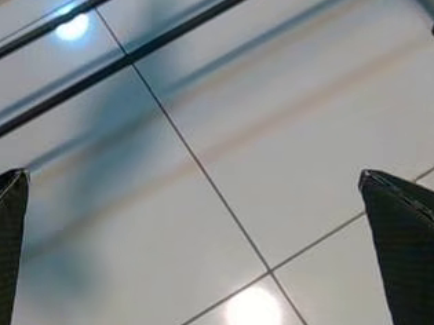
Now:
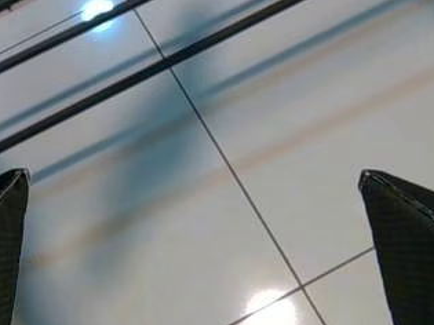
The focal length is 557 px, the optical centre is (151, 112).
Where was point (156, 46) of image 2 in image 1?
[119, 44]
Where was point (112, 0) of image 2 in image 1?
[74, 2]
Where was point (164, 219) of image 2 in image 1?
[134, 214]
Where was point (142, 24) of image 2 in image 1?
[104, 23]
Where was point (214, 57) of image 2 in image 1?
[176, 52]
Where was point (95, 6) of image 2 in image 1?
[58, 8]
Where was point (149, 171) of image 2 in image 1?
[117, 167]
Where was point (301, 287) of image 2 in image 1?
[269, 271]
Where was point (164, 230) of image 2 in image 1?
[134, 224]
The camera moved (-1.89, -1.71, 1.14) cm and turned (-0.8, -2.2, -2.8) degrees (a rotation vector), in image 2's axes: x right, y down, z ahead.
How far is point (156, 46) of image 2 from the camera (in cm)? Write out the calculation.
Match in image 1: (119, 44)
Lens distortion: small
Corrected for the turn = (119, 44) rotated by (0.8, 2.2, 2.8) degrees = (144, 35)
Parallax in x = 144 - 156 = -12 px
Pixels from centre = 144 - 151 = -7 px
Depth = (focal length * move right - pixels from centre * move ahead) / parallax = (557 * (-1.89) - (-7) * 1.14) / (-12) = (-1052.73 - (-7.98)) / (-12) = -1044.75 / (-12) = 87.1 cm
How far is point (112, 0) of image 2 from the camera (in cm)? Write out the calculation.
Match in image 1: (74, 2)
Lens distortion: small
Corrected for the turn = (74, 2) rotated by (0.8, 2.2, 2.8) degrees = (101, -9)
Parallax in x = 101 - 112 = -11 px
Pixels from centre = 101 - 151 = -50 px
Depth = (focal length * move right - pixels from centre * move ahead) / parallax = (557 * (-1.89) - (-50) * 1.14) / (-11) = (-1052.73 - (-57)) / (-11) = -995.73 / (-11) = 90.5 cm
